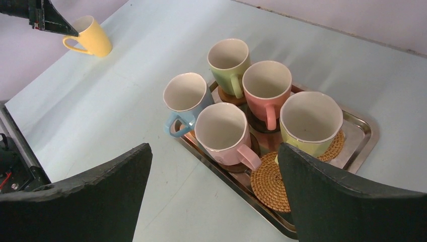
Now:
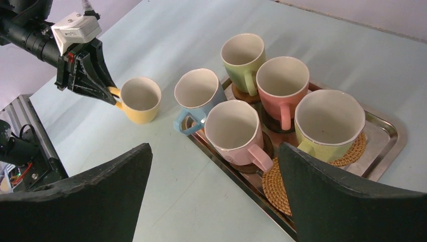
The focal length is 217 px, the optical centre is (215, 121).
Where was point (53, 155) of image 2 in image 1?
[34, 163]
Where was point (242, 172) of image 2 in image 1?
[231, 172]
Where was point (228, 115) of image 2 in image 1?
[217, 117]
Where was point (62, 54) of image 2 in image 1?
moved
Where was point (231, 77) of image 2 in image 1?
[218, 80]
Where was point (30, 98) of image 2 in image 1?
[5, 104]
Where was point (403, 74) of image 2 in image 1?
[373, 76]
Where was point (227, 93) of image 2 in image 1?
[214, 95]
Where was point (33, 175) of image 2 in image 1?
[13, 185]
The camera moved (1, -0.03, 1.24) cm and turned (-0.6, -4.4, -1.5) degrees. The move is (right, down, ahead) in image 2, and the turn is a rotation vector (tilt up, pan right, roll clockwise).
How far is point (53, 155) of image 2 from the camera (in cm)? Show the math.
In image 1: (34, 163)
Lens distortion: small
With the camera's turn undone = (34, 163) rotated by (0.6, 4.4, 1.5) degrees = (60, 154)
Shift in x = 60 - 53 = 7 px, too small to triangulate
Estimated depth: about 56.9 cm
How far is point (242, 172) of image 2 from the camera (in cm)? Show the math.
In image 1: (231, 172)
Lens distortion: small
With the camera's turn undone = (231, 172) rotated by (0.6, 4.4, 1.5) degrees = (246, 171)
Shift in x = 246 - 242 = 4 px, too small to triangulate
Estimated depth: about 39.6 cm
